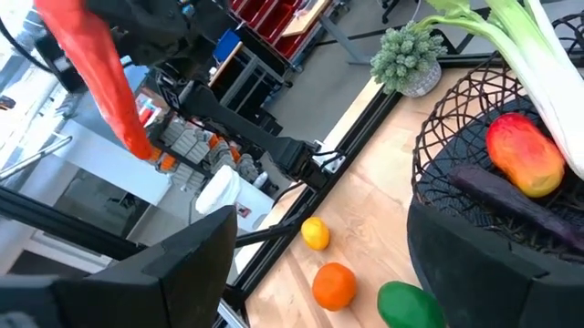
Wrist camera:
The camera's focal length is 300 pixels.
camera distance the point at (x=105, y=144) minus the point at (x=303, y=104)	1.33 meters
est. distance the point at (x=105, y=144) to the point at (x=303, y=104)	3.58 meters
less depth (the point at (x=424, y=80) vs the point at (x=531, y=265))	The point at (x=531, y=265)
the point at (x=531, y=265)–the point at (x=578, y=142) distance	0.35 meters
the point at (x=578, y=142) depth	0.30 meters
d(the point at (x=229, y=179), the point at (x=424, y=80))	1.95 meters
lens-to-point at (x=229, y=179) distance	2.37 meters
